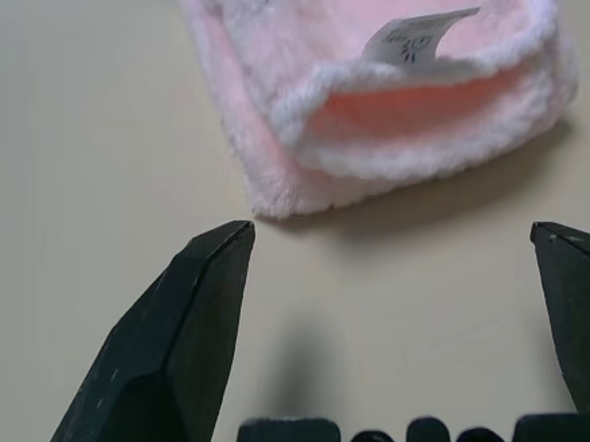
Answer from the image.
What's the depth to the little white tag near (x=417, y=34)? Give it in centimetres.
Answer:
approx. 13.9 centimetres
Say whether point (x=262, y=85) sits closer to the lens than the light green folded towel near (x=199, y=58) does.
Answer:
There isn't a light green folded towel in this view.
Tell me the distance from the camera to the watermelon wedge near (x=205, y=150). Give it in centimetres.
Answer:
I don't see any watermelon wedge in this image.
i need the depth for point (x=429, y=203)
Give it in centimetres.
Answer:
approx. 17.8 centimetres
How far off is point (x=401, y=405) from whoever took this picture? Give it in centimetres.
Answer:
approx. 14.0 centimetres
